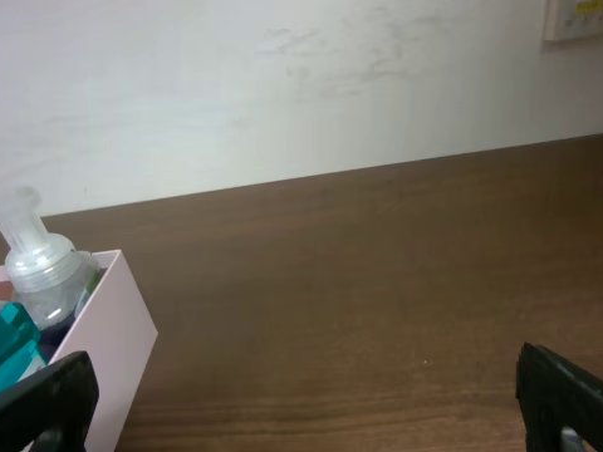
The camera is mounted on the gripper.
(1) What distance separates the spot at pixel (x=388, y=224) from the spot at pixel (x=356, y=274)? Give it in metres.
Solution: 0.097 m
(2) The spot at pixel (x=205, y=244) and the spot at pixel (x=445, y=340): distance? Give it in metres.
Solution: 0.293 m
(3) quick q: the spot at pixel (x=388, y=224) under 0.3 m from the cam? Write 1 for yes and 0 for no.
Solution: 0
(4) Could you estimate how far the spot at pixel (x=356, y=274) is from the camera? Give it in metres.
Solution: 0.398 m
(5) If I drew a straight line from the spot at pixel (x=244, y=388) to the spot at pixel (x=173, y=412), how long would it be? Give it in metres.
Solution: 0.052 m
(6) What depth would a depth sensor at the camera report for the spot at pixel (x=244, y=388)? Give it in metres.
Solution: 0.300 m
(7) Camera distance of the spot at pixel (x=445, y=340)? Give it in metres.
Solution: 0.313 m
